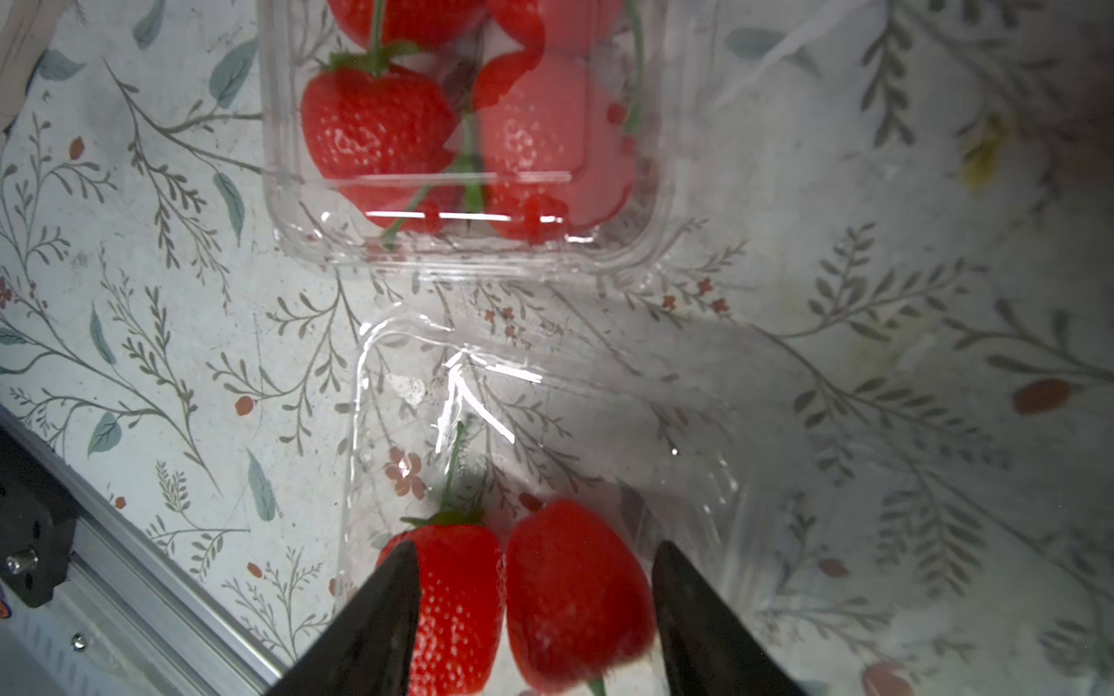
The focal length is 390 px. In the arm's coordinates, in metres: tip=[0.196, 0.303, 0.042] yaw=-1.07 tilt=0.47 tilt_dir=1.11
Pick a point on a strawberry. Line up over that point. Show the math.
Strawberry: pixel (578, 588)
Spot straight below the gripper: (571, 501)
Error right in the image ~ 0.008 m
Error up in the image ~ -0.006 m
Image right, in the arm's axes = (cos(yaw), sin(yaw)) = (cos(-1.07), sin(-1.07)) = (0.480, -0.877)
Image up, in the arm's axes = (-sin(yaw), cos(yaw)) = (0.877, 0.480)
Move = error right * image right + error up * image up = 0.008 * (0.480, -0.877) + (-0.006) * (0.877, 0.480) = (-0.001, -0.010) m
Goal = tip + move = (0.196, 0.303) + (-0.001, -0.010) = (0.195, 0.293) m
Distance to move = sqrt((-0.001)**2 + (-0.010)**2) = 0.010 m
Lined up before the move (within 0.02 m)? 0.010 < 0.02, so yes
